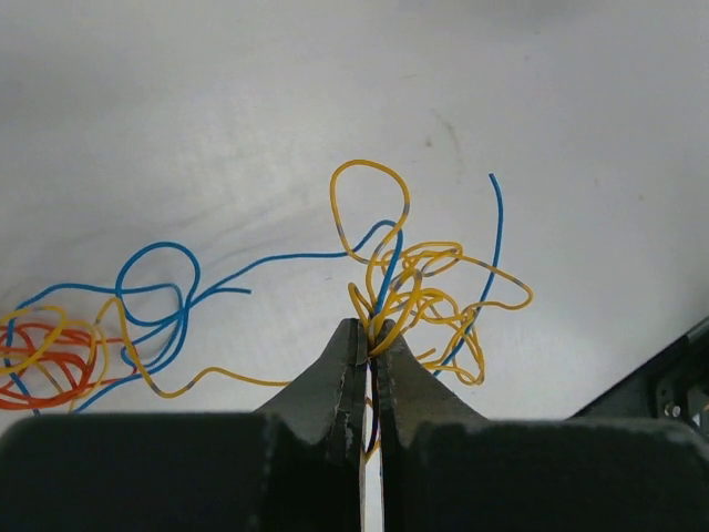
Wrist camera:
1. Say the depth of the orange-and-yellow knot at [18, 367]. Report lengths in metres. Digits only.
0.203
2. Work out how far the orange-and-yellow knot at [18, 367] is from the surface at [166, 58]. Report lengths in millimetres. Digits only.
140
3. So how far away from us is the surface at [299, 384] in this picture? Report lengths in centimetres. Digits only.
9.5
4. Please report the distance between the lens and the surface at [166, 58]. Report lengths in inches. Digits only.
8.1
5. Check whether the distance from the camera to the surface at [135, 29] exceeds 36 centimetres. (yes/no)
No.
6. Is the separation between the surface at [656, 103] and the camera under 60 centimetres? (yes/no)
Yes.
